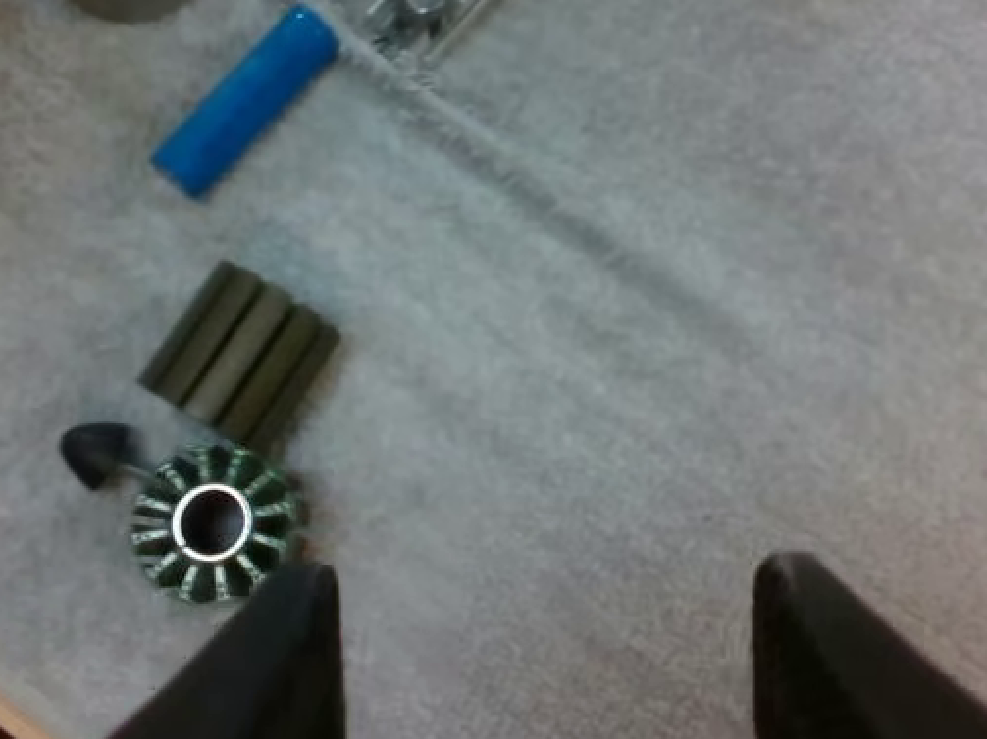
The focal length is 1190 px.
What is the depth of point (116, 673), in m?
0.326
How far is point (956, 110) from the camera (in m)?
0.378
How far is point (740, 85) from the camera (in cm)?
37.6
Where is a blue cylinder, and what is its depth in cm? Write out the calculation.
Position in the image: (297, 51)
Edges: (173, 179), (324, 22)
Size in the image = √((324 - 173)² + (179 - 22)²) = 218 px
Real size ≈ 6.5 cm
Distance from the camera = focal length × real size / size in the image = 1190 × 6.5 / 218 = 35.5 cm
